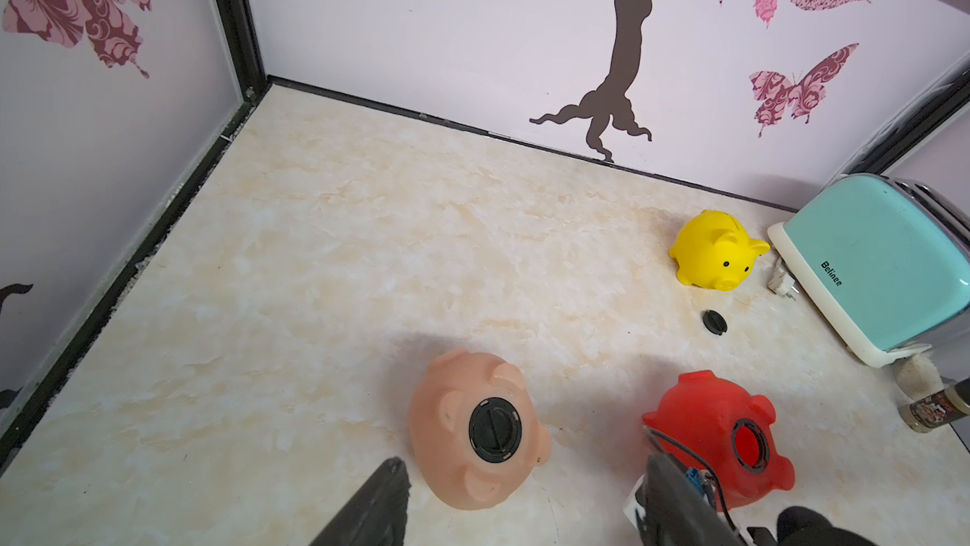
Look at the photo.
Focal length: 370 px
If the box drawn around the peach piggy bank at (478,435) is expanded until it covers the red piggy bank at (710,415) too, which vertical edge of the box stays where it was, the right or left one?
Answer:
left
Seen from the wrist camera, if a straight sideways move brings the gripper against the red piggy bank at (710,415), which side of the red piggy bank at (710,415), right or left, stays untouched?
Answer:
right
